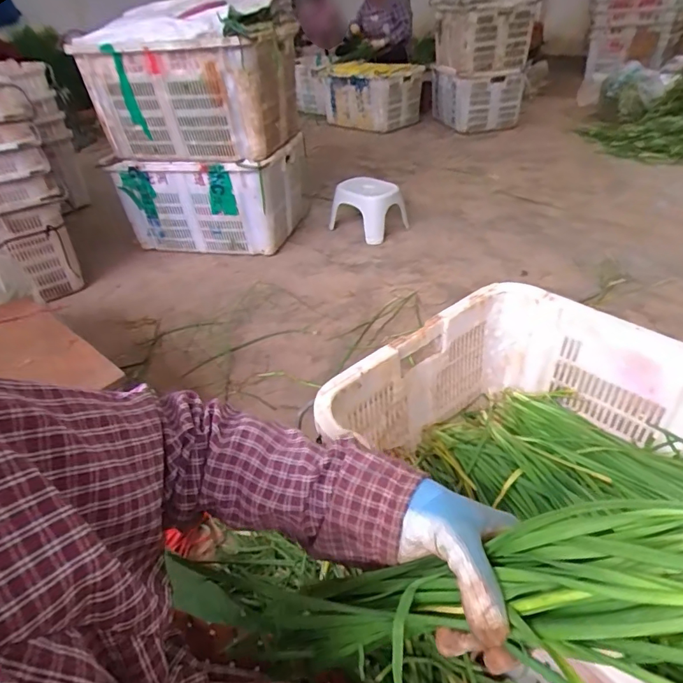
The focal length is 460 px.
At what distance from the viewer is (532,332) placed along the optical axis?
814 mm

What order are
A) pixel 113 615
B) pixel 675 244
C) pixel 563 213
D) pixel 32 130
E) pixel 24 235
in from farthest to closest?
pixel 563 213
pixel 675 244
pixel 24 235
pixel 32 130
pixel 113 615

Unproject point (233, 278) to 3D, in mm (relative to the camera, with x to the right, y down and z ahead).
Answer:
(-374, -219, 1597)

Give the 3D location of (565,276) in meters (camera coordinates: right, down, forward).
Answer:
(0.704, -0.203, 1.451)

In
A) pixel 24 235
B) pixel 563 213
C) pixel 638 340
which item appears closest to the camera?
pixel 638 340

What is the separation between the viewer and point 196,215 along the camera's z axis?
5.304ft

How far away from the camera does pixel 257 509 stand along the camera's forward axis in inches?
13.83

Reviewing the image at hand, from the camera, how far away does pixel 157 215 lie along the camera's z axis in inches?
64.77

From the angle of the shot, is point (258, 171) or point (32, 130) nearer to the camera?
point (32, 130)

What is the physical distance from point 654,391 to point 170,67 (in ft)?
4.465

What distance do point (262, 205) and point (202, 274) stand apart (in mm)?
315

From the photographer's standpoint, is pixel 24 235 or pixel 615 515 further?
pixel 24 235

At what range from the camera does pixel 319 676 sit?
0.474 m

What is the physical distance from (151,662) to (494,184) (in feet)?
7.639

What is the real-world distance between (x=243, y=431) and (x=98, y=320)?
120.2 cm

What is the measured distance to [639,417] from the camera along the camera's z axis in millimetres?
720

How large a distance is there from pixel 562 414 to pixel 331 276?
98.3cm

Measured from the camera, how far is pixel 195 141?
143.3 centimetres

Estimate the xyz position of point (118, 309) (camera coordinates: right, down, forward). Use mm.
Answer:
(-714, -103, 1480)

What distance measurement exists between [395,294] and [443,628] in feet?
4.195

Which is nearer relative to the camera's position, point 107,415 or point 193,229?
point 107,415

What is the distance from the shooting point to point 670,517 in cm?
22.8

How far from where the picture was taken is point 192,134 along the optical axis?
1417 millimetres
